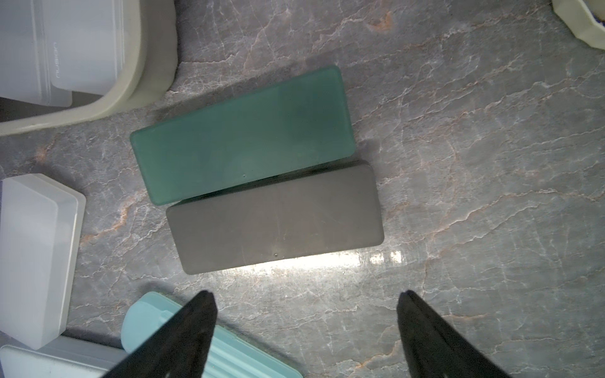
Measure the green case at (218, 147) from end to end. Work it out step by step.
Actual span ≈ 18.7 cm
Opposite edges: (141, 172), (347, 108)
Span in pixels = √((347 - 141)² + (172 - 108)²) = 216 px
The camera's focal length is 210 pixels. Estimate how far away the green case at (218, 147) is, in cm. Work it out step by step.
Distance from the camera = focal length · actual span / span in pixels = 210 · 18.7 / 216 = 18.2 cm
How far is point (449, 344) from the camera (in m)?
0.062
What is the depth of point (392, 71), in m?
0.178
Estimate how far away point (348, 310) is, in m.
0.221
